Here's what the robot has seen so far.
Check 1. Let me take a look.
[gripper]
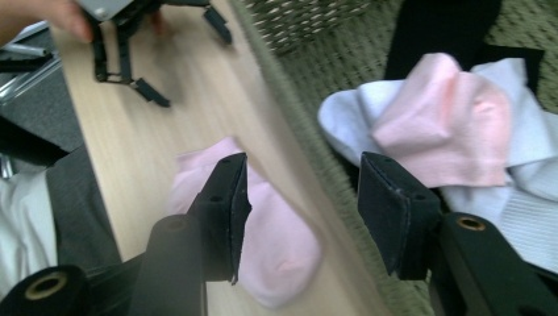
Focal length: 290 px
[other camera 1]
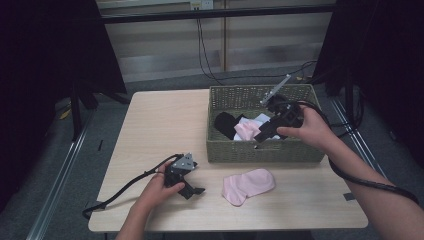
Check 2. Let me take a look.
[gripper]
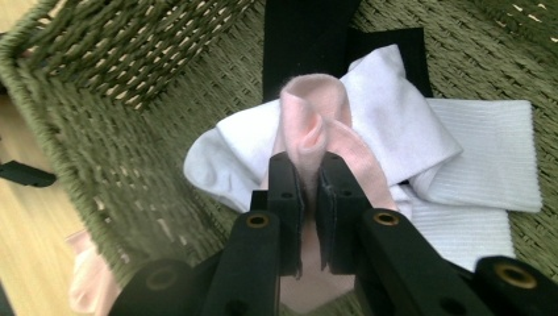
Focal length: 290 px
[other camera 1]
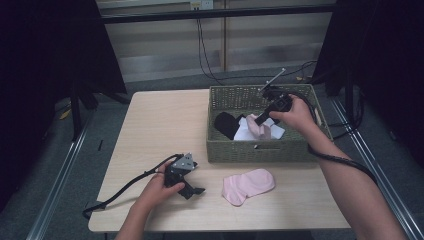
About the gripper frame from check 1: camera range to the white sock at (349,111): 24.0 centimetres
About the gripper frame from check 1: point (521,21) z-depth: 25.1 centimetres
